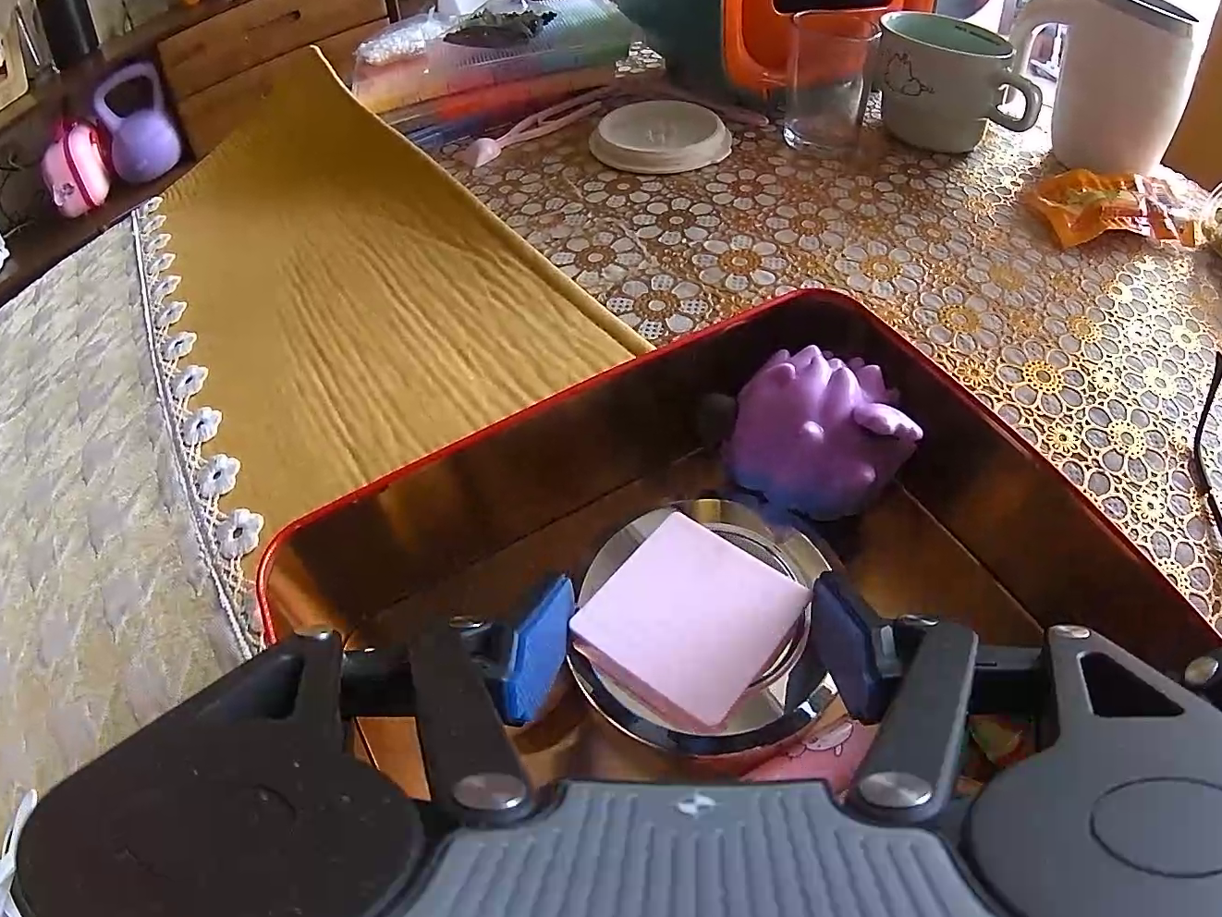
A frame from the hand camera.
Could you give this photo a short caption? Gripper reaching into a red-rimmed tray
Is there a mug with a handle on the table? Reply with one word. Yes
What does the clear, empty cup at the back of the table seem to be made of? It seems to be made of clear glass or plastic.
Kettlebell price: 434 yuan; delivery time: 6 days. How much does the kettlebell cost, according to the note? 434 yuan
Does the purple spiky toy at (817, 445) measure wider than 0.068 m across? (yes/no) No
